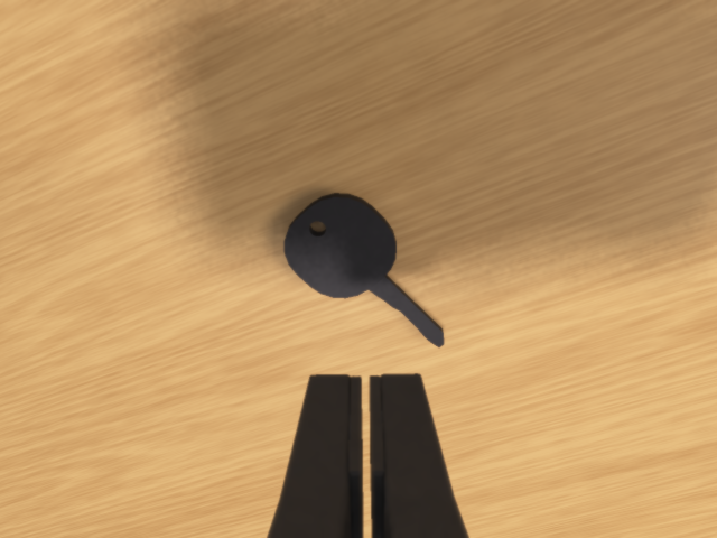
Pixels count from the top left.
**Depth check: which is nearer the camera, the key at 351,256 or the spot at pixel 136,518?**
the key at 351,256

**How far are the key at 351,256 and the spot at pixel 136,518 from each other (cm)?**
13.0 centimetres

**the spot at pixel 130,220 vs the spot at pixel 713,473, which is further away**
the spot at pixel 713,473

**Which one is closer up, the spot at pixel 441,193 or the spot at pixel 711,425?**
the spot at pixel 441,193

